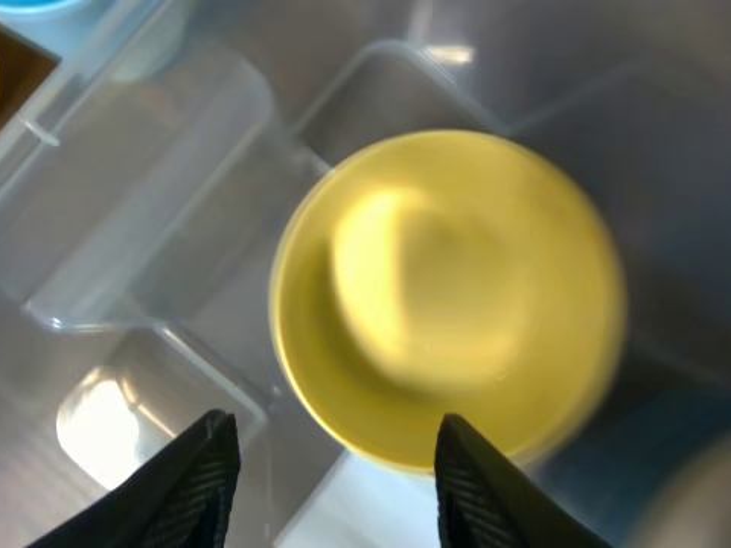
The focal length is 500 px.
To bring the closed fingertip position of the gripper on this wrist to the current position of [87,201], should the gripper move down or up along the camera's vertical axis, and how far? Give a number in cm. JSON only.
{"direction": "up", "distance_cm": 5.2}

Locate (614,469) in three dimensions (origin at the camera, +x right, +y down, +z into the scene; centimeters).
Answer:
(9.9, 7.8, 20.5)

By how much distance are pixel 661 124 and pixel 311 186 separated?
0.171 meters

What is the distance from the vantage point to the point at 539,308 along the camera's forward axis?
0.202m

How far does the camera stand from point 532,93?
0.783 feet

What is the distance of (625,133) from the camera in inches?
9.61

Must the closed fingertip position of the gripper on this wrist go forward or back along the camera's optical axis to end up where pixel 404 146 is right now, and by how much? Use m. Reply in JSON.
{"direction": "forward", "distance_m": 0.084}

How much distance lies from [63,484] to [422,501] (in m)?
0.166

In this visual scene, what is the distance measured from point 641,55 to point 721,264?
0.355ft

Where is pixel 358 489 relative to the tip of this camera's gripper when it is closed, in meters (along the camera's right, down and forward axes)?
(0.003, 0.066, 0.136)

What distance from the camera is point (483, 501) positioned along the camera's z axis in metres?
0.069

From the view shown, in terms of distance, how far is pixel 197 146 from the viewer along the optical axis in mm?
128

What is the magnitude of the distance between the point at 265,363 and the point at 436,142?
0.123 meters

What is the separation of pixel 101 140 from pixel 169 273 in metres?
0.127

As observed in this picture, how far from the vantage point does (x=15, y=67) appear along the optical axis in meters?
0.211

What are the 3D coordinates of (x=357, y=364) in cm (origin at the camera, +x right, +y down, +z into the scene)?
(-0.4, 3.9, 21.6)

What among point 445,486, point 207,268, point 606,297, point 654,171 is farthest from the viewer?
point 654,171

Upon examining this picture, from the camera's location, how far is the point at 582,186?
9.52 inches

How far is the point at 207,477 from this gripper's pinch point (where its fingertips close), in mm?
23

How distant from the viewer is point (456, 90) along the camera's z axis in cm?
23.4

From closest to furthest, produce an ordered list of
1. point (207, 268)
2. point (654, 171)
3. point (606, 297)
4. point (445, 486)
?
point (445, 486)
point (606, 297)
point (207, 268)
point (654, 171)

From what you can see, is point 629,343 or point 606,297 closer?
point 606,297

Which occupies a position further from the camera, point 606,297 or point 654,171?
point 654,171

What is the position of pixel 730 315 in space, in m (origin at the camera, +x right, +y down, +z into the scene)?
(0.177, 0.020, 0.252)

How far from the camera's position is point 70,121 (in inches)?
3.52

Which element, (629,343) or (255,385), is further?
(629,343)

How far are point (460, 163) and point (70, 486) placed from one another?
22.2 cm
